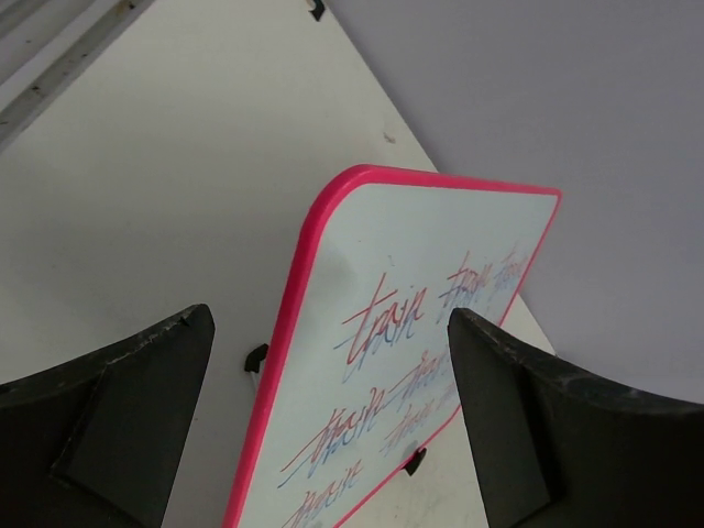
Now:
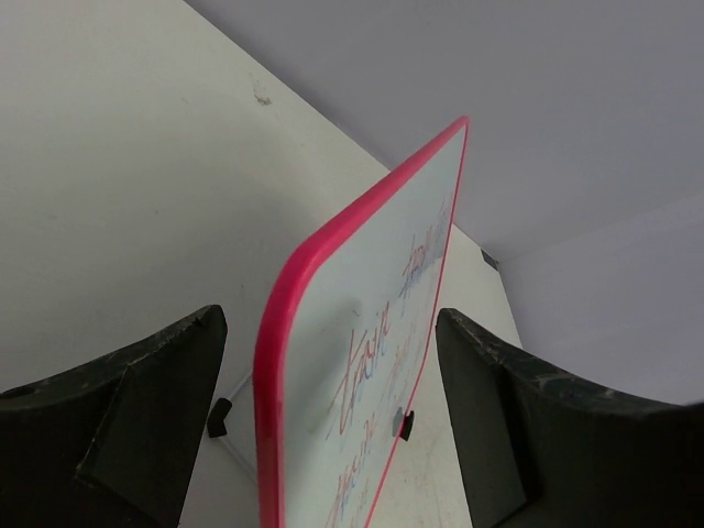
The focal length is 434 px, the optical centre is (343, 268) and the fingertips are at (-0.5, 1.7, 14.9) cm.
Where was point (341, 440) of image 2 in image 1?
[346, 371]
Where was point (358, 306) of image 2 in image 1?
[394, 255]
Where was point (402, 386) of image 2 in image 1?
[421, 406]
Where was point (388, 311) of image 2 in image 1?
[423, 299]
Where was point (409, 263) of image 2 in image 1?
[457, 275]
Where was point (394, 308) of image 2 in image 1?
[430, 303]
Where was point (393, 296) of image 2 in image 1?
[432, 289]
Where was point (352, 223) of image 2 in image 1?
[405, 176]
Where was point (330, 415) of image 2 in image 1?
[343, 329]
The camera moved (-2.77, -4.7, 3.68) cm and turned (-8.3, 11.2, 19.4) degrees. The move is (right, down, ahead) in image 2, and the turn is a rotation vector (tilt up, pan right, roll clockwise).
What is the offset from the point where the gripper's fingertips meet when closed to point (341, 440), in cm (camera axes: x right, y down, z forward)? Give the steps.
Same point in image 1: (346, 371)
Lens distortion: small
Corrected for the turn = (346, 371) rotated by (8.3, -11.2, -19.4) degrees = (286, 316)
Disparity in y = 316 - 440 = -124 px
Pixels from centre = 316 - 268 = 48 px
Depth = (focal length × move down - pixels from centre × move ahead) / disparity = (434 × (-4.7) - 48 × 3.68) / (-124) = (-2039.8 - 176.64) / (-124) = -2216.44 / (-124) = 17.9 cm
Right of the camera = (x - centre x) × depth / focal length = (341 - 343) × 17.9 / 434 = -0.1 cm
Down from the camera = (y - centre y) × depth / focal length = (440 - 268) × 17.9 / 434 = 7.1 cm
From the fingertips = (right, down, depth) - fingertips = (-0.1, 7.1, 17.9) - (-0.5, 1.7, 14.9) = (0.4, 5.4, 3.0) cm
Between the fingers? no
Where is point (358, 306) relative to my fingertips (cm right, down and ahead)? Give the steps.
Same point in image 1: (394, 255)
Lens distortion: small
Corrected for the turn = (394, 255) rotated by (8.3, -11.2, -19.4) degrees = (292, 190)
Disparity in y = 190 - 306 = -116 px
Pixels from centre = 190 - 268 = -78 px
Depth = (focal length × move down - pixels from centre × move ahead) / disparity = (434 × (-4.7) - (-78) × 3.68) / (-116) = (-2039.8 - (-287.04)) / (-116) = -1752.76 / (-116) = 15.1 cm
Right of the camera = (x - centre x) × depth / focal length = (358 - 343) × 15.1 / 434 = 0.5 cm
Down from the camera = (y - centre y) × depth / focal length = (306 - 268) × 15.1 / 434 = 1.3 cm
From the fingertips = (right, down, depth) - fingertips = (0.5, 1.3, 15.1) - (-0.5, 1.7, 14.9) = (1.0, -0.4, 0.2) cm
Between the fingers? yes
